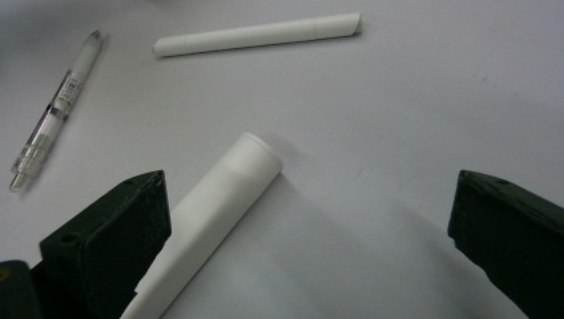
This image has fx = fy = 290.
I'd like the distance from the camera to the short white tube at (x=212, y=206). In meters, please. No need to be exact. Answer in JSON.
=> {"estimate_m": 0.12}
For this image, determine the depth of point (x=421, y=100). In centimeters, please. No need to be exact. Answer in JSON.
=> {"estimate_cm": 14}
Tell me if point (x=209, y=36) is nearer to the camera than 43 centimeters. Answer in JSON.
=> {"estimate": true}
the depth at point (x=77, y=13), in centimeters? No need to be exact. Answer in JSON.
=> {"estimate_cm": 28}
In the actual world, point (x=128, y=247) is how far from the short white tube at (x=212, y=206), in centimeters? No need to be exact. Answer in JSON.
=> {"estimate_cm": 5}
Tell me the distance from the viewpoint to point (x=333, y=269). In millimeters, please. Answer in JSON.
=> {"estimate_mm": 111}
